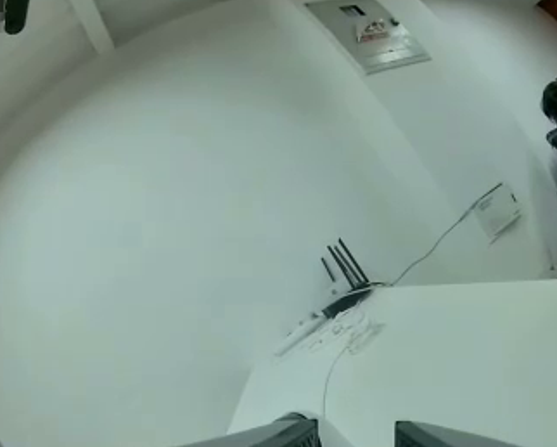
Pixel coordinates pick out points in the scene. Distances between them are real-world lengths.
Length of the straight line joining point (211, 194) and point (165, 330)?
59.8 centimetres
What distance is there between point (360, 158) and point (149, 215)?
99.3 centimetres
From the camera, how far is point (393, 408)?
22.6 centimetres
